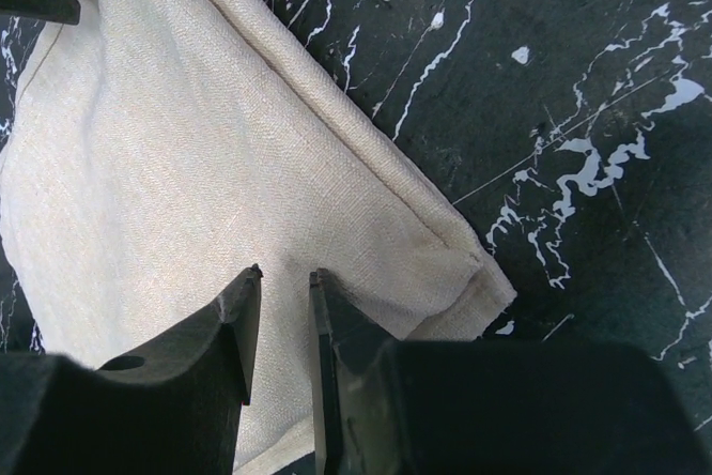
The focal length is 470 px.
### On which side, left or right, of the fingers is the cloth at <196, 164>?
left

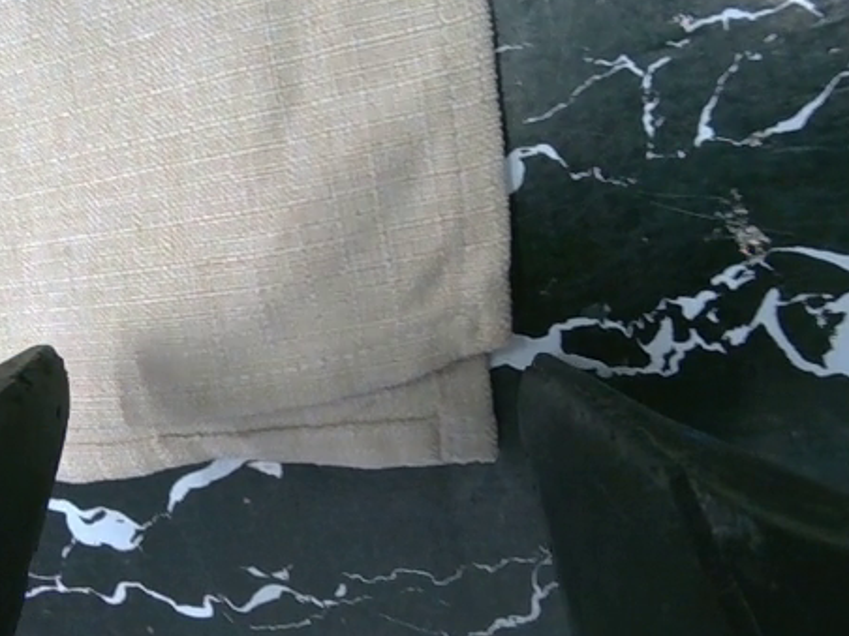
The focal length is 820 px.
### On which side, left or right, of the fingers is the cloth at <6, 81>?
left

